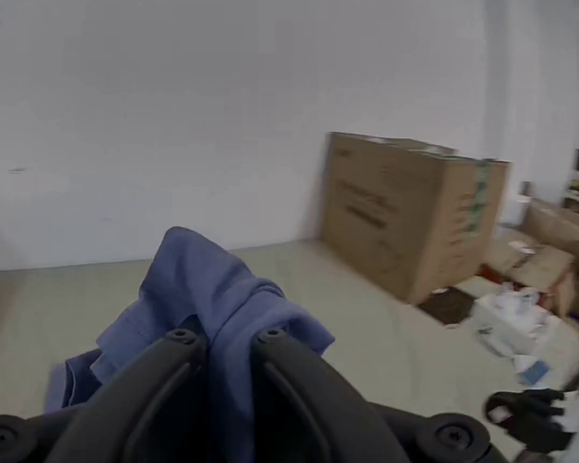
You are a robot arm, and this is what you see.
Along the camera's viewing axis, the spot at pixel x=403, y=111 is 59 inches out.
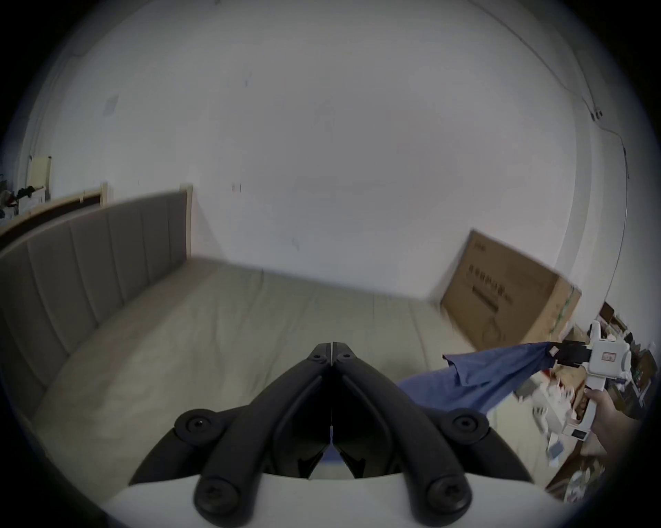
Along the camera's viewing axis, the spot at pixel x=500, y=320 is 25 inches out.
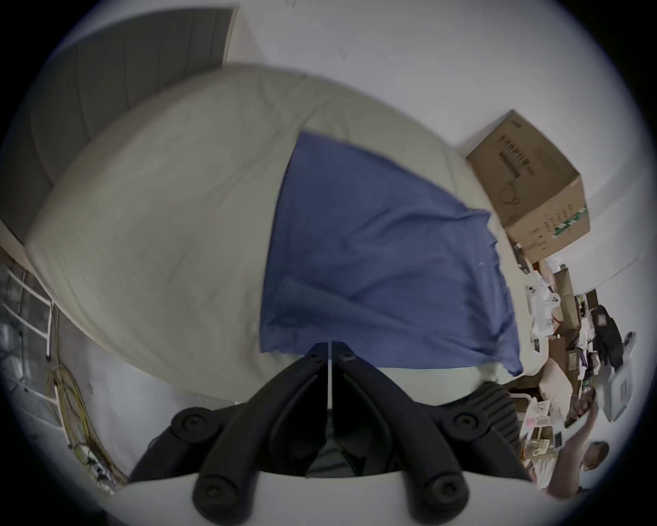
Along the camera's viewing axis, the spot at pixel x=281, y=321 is 7 inches out.
